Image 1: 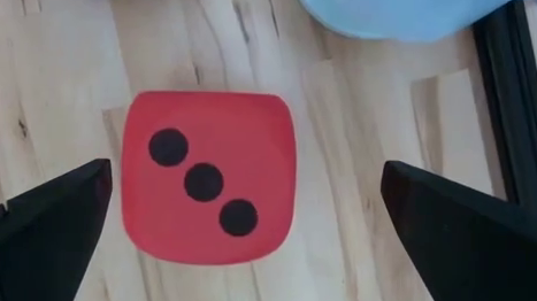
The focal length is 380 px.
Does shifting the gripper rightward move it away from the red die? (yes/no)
yes

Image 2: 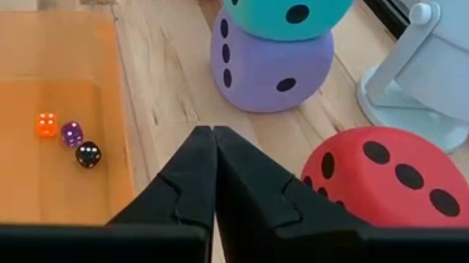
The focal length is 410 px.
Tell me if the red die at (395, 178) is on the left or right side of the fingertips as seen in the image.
right

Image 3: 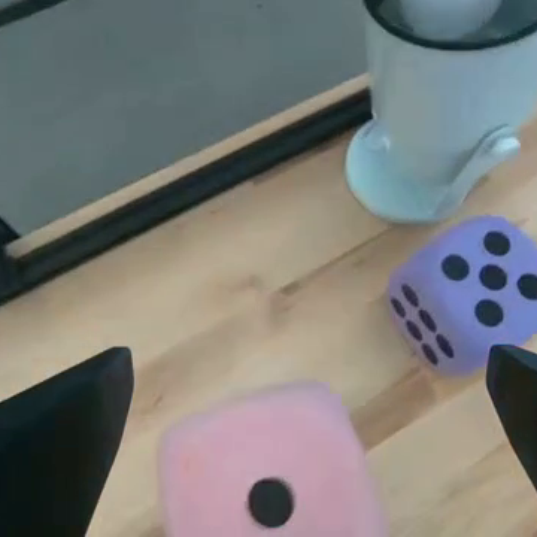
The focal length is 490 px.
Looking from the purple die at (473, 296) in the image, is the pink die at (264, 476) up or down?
down

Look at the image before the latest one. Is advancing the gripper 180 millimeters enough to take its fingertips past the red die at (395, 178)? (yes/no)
yes

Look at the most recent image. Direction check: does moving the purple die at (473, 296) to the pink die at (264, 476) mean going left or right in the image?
left

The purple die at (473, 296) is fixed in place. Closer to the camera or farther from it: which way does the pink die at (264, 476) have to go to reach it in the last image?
farther

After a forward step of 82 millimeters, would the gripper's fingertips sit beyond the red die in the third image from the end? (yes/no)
yes

